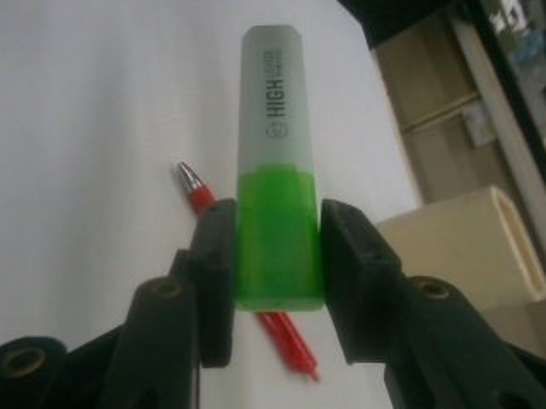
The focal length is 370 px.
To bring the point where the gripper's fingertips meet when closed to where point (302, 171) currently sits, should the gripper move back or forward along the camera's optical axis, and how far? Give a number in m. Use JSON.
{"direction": "back", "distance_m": 0.020}

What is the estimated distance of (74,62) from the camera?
6.77 inches

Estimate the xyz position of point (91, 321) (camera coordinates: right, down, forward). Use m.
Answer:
(-0.071, 0.046, 0.140)

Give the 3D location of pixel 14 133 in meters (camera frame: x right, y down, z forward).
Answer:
(-0.103, -0.028, 0.140)

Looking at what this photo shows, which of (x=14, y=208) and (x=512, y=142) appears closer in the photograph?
(x=14, y=208)

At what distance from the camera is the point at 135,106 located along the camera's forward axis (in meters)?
0.192

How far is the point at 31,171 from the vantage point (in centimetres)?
14.0

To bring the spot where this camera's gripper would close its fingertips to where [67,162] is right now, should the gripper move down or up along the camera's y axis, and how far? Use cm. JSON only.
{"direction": "up", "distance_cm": 2.5}

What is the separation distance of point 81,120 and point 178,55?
9.3 cm

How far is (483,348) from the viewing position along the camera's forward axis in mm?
55

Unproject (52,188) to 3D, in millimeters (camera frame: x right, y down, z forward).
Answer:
(-90, -7, 144)

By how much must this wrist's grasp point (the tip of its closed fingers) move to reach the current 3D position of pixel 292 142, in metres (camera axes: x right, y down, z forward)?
(0.005, -0.023, -0.015)

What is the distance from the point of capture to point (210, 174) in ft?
0.721

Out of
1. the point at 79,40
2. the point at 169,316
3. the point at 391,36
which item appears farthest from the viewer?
the point at 391,36

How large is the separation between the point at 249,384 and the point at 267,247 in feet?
0.451

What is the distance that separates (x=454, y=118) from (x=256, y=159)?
174.0cm

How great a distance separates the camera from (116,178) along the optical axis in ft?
0.557

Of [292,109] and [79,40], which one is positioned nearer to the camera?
[292,109]

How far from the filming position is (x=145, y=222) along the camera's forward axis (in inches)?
6.85

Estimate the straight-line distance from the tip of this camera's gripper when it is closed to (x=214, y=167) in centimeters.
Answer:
12.1

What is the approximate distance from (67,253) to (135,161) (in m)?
0.059

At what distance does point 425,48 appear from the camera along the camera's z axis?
5.680 feet

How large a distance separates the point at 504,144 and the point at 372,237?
164.6 cm

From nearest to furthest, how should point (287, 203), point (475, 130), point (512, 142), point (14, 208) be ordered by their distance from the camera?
1. point (287, 203)
2. point (14, 208)
3. point (512, 142)
4. point (475, 130)

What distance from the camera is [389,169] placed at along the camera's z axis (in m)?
0.467

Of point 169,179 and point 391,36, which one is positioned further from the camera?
point 391,36

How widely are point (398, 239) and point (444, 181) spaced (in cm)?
148.7
